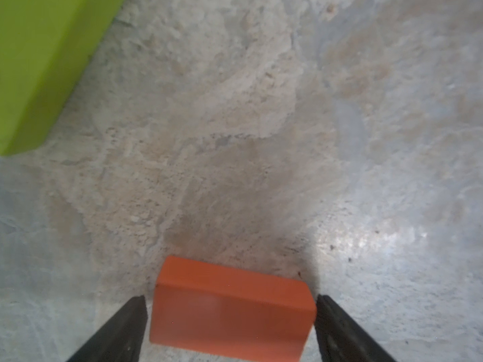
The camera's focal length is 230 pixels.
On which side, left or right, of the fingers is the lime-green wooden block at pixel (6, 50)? left
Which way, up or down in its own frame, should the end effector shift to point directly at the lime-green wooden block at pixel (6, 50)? up
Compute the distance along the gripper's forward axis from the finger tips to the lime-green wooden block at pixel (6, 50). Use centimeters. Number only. 0.8
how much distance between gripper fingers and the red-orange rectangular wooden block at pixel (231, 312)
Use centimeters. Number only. 1.3
